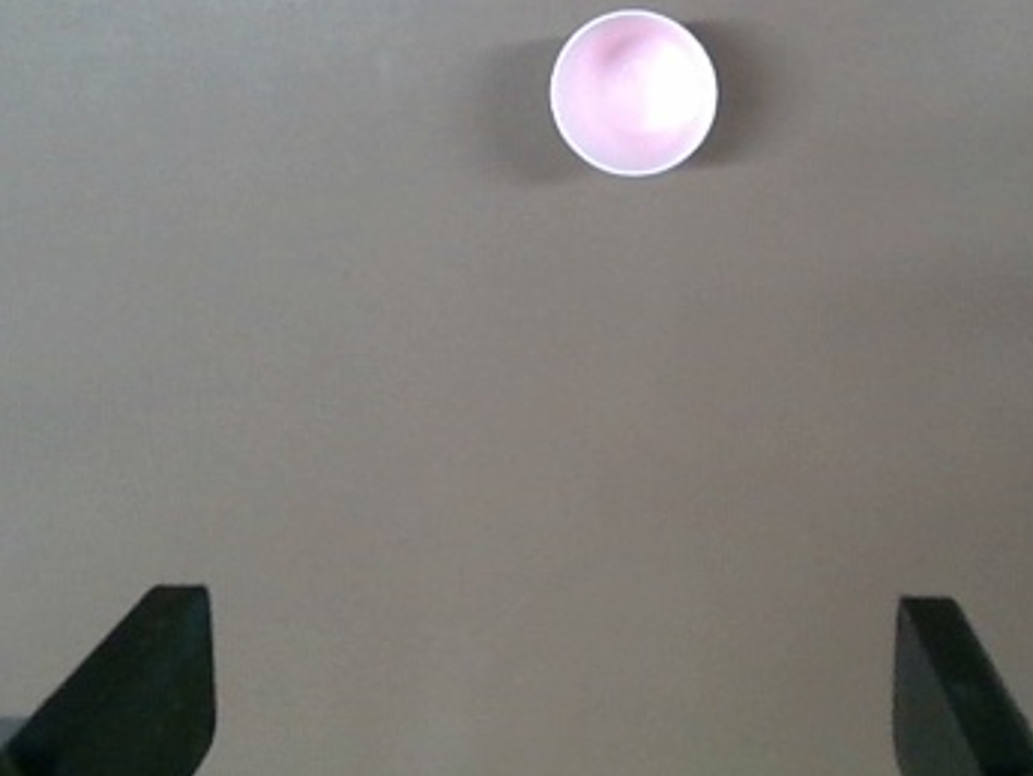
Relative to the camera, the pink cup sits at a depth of 0.606 m.
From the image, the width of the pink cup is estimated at 0.083 m.
